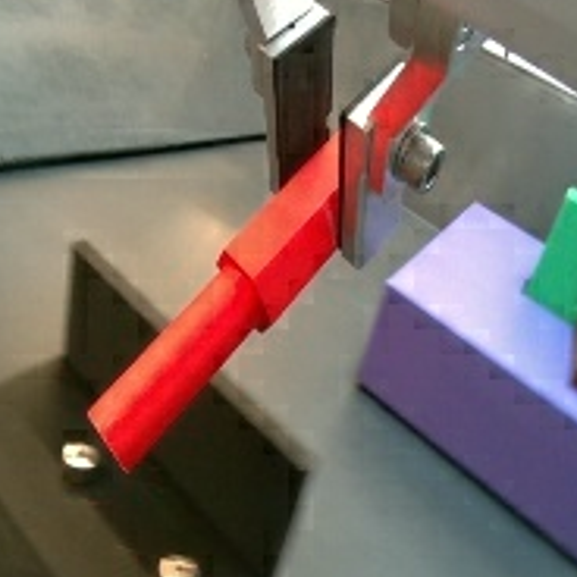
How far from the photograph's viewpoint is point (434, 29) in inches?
4.26

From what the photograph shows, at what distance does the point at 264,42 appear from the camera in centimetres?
12.8

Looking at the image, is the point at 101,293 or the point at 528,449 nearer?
the point at 101,293

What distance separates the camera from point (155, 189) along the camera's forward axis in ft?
1.25

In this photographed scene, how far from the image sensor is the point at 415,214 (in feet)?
1.80

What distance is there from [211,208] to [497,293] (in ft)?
0.71

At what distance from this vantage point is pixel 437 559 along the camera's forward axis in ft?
0.70

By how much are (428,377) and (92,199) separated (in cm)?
23.8

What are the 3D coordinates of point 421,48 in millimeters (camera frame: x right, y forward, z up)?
(31, 112, 41)

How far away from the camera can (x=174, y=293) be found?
29.3cm

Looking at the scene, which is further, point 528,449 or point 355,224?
point 528,449

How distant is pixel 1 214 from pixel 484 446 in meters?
0.29

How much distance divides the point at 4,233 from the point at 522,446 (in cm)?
29.2

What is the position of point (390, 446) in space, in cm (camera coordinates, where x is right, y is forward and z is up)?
(5.4, 25.8, -6.3)

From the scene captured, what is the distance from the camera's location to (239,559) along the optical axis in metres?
0.17

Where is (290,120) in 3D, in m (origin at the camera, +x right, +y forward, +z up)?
(0.001, 0.139, 0.035)

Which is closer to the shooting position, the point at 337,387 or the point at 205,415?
the point at 205,415

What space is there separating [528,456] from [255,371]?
0.471 ft

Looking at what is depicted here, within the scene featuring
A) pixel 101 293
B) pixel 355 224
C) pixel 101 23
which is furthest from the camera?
pixel 101 23

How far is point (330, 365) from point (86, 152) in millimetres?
224

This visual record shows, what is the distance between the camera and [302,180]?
0.14m

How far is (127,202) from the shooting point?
352 mm

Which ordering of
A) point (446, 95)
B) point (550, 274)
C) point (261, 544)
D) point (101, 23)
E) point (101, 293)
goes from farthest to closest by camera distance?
1. point (446, 95)
2. point (101, 23)
3. point (550, 274)
4. point (101, 293)
5. point (261, 544)
